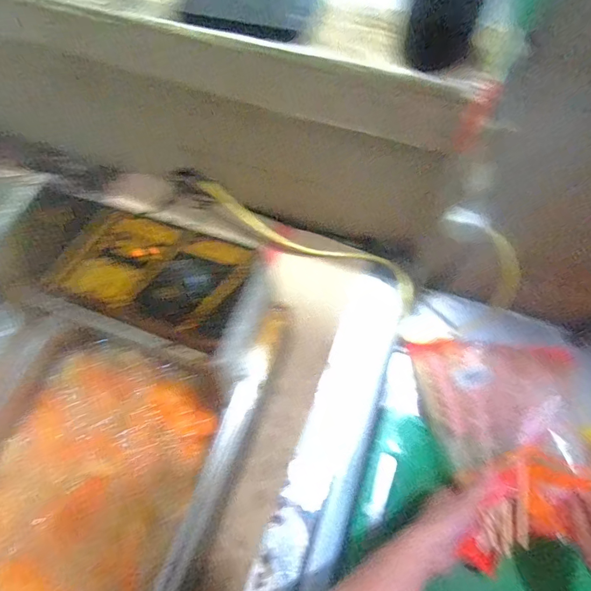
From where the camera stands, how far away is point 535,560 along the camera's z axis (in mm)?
581

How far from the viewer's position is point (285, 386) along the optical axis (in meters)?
0.60

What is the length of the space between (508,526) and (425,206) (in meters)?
0.46

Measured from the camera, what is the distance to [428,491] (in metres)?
0.61

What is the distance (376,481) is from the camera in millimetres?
643

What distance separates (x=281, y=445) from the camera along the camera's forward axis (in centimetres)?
58.5

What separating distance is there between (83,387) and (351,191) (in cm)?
47.6

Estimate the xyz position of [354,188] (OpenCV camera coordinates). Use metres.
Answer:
(0.093, -0.170, 0.626)

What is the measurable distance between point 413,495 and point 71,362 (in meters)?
0.54

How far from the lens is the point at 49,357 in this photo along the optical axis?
503 millimetres

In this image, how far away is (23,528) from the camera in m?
0.44

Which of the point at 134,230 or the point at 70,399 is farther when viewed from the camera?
the point at 70,399

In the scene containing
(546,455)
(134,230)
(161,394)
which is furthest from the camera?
(546,455)

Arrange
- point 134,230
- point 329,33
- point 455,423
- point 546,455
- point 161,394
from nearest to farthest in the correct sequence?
point 134,230, point 329,33, point 161,394, point 546,455, point 455,423

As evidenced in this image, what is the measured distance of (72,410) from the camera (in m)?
0.49

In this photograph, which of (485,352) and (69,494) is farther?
(485,352)

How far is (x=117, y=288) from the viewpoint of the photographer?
0.40 m

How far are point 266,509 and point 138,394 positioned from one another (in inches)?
9.58

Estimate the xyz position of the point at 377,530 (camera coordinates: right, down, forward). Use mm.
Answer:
(127, 364, 613)

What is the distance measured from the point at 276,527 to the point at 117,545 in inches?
8.23

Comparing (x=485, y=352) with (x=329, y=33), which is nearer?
(x=329, y=33)

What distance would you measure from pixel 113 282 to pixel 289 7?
35.9 cm

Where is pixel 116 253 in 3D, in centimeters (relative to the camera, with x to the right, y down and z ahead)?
(-18.0, -4.2, 39.9)
